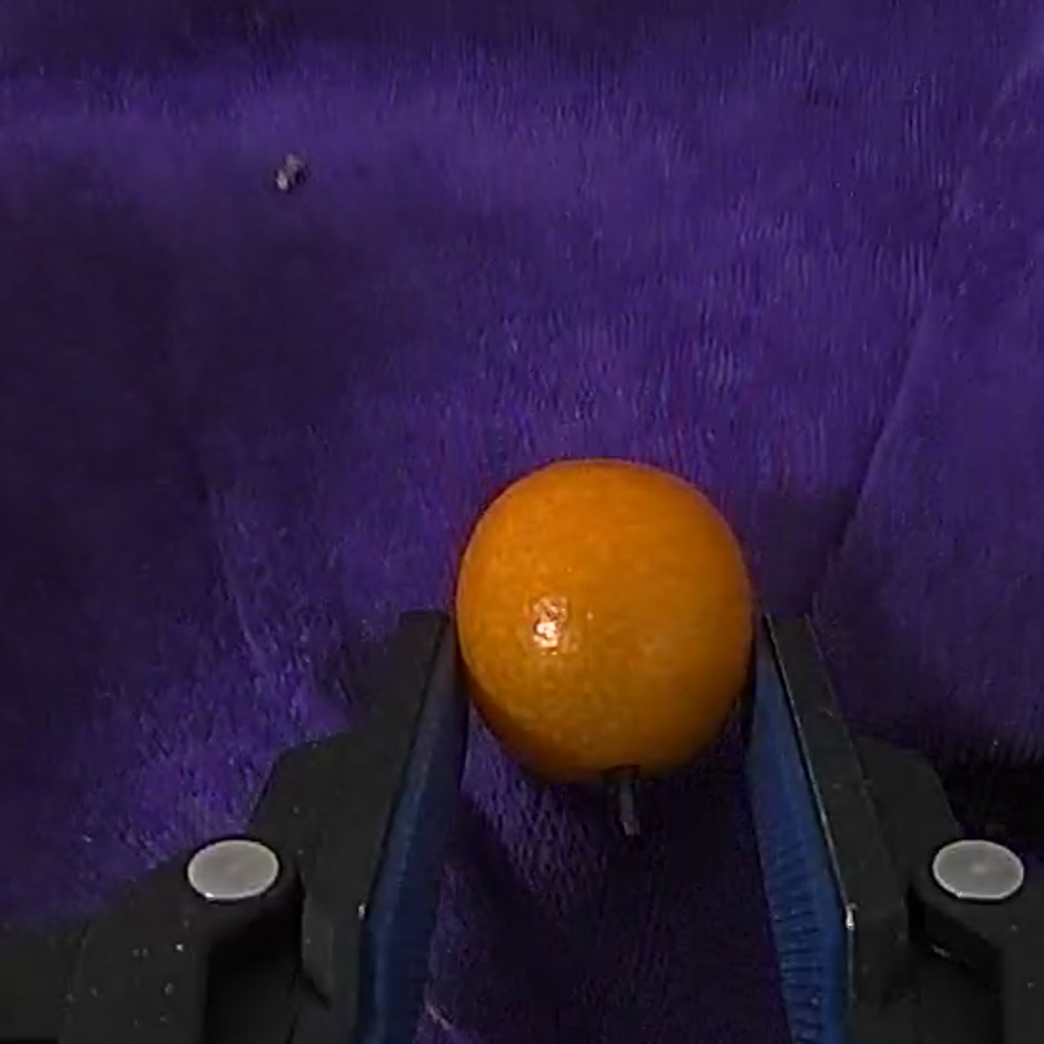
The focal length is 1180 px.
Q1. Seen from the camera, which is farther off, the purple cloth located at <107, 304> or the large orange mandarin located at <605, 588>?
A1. the purple cloth

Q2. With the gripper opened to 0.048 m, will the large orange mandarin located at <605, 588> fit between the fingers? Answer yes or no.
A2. yes

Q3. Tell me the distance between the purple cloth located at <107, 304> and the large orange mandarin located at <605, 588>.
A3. approx. 0.110 m

